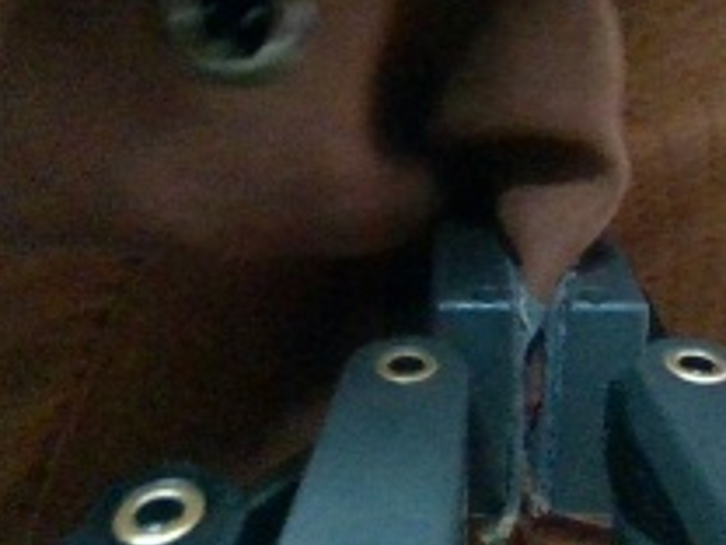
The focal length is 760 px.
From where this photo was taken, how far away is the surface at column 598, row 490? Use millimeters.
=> 85
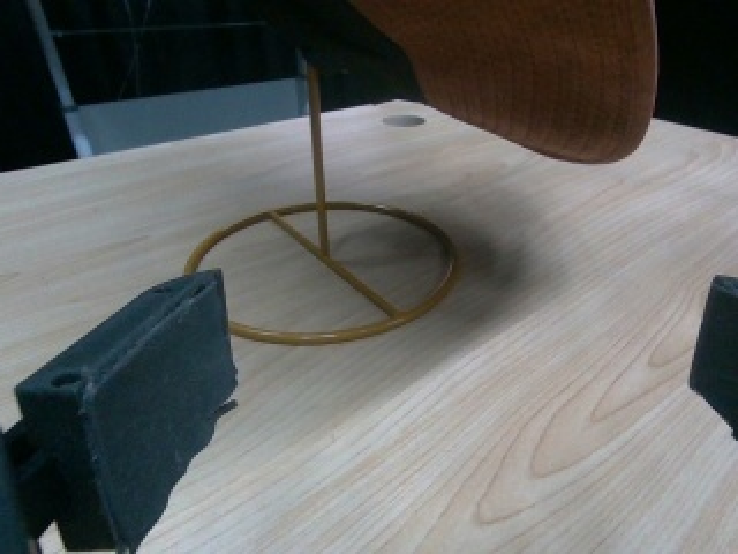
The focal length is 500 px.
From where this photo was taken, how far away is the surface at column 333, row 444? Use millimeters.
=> 192
